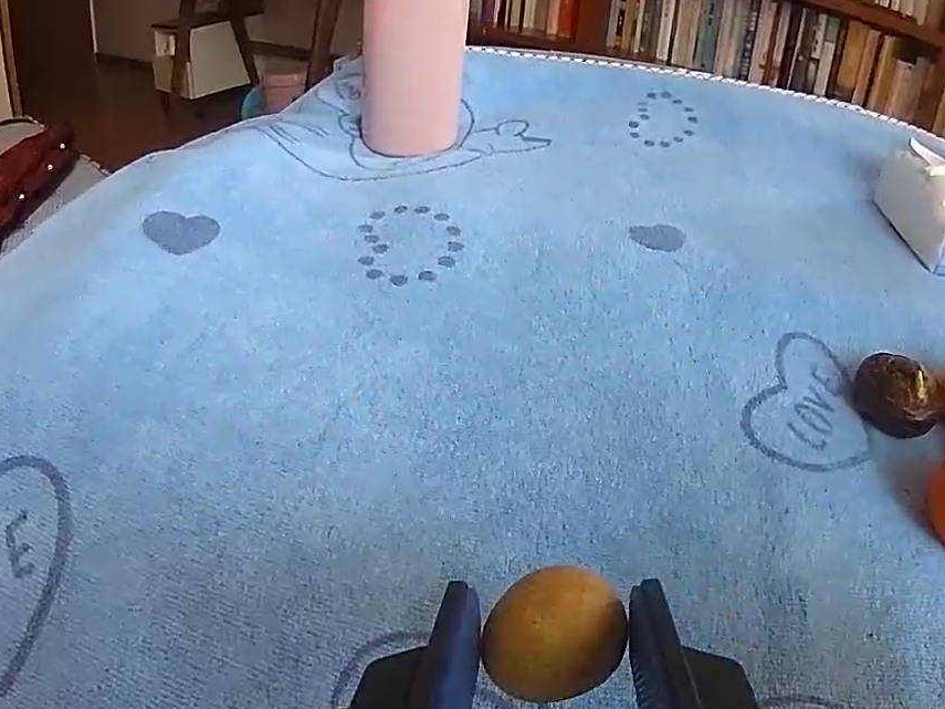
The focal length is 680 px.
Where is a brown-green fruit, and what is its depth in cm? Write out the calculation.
Pixel: (557, 633)
Endpoints: (554, 567), (554, 701)
Size in the image = 701 - 567 = 134 px
Actual size ≈ 2.5 cm
Distance = focal length · actual size / size in the image = 680 · 2.5 / 134 = 12.7 cm
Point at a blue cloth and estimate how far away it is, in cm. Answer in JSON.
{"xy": [195, 458], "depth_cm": 18.5}
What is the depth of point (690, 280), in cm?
30.7
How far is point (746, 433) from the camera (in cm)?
24.6
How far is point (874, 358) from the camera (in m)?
0.26
